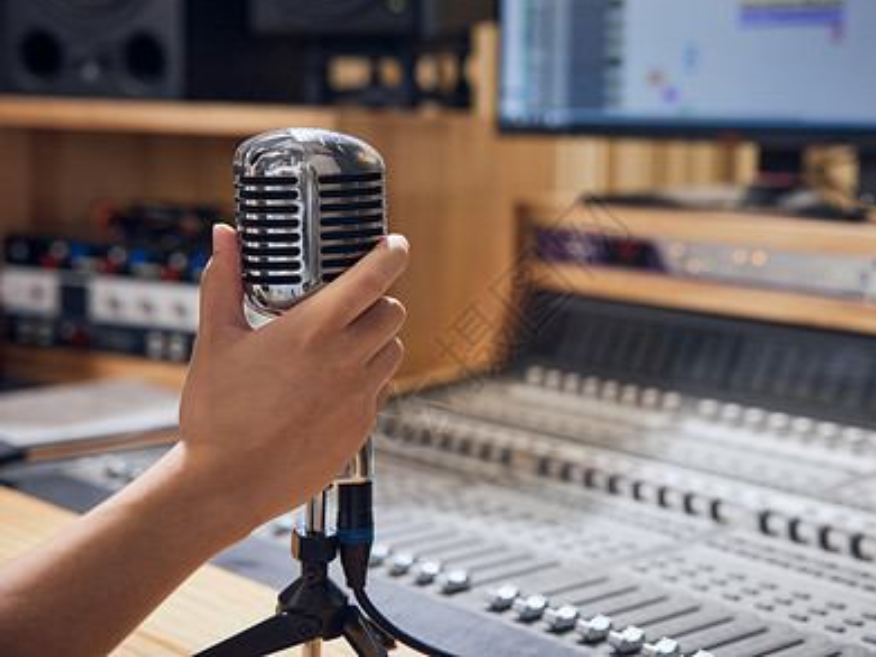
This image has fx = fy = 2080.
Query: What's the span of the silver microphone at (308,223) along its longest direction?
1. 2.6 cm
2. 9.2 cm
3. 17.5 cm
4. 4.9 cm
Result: 3.
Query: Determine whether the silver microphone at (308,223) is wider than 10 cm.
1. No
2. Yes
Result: 1.
